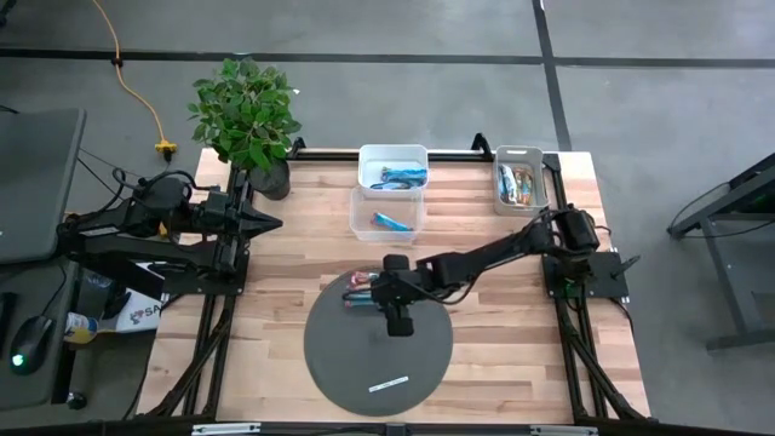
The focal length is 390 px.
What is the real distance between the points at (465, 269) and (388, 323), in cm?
23.5
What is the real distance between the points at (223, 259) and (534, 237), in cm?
54.0
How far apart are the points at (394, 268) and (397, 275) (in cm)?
15.0
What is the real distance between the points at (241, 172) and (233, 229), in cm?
11.1
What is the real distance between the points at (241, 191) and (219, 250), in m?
0.12
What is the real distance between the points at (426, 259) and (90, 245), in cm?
71.3
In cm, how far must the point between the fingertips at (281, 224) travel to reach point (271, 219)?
2.0
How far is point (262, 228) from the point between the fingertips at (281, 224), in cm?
3.6
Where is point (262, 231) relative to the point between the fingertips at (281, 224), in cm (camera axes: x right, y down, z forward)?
-3.6, 1.4, -0.1
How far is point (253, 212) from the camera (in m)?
0.72
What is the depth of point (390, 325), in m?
0.85
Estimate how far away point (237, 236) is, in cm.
69.5
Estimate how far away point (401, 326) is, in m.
0.85
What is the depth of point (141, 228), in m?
0.67
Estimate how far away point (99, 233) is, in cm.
73.9
